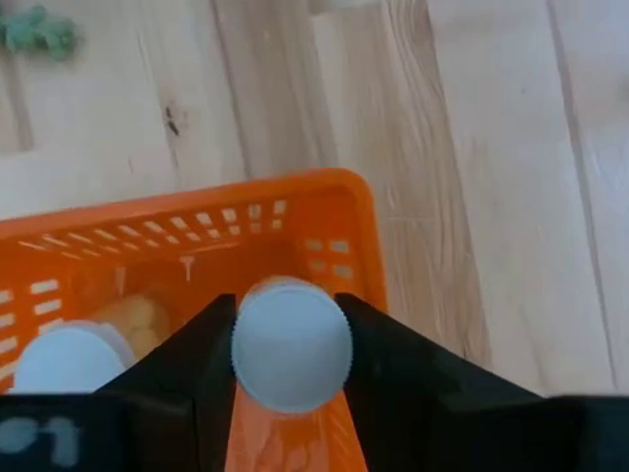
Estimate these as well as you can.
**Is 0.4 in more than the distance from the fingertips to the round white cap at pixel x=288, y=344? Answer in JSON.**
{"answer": false}

